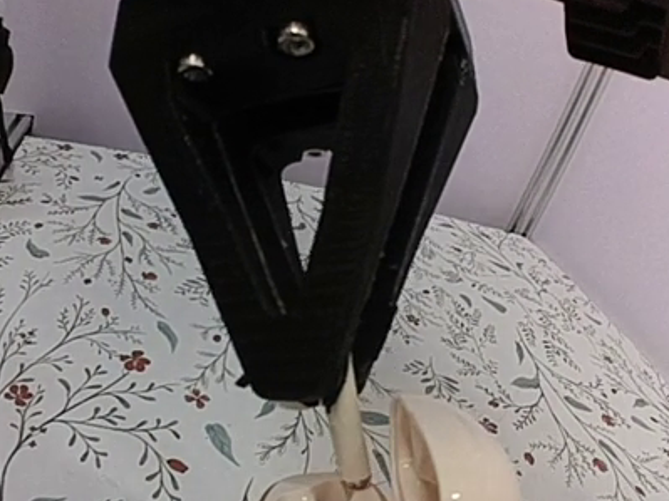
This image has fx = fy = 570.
Please give distance of the point at <542, 473> from the point at <589, 419>. Measure in centimeters. Number only.
11.3

Range to the point at <589, 419> (centimeters)? Number only.
44.6

The point at <384, 51> from the point at <475, 315>, distance (centimeters)? Number only.
47.8

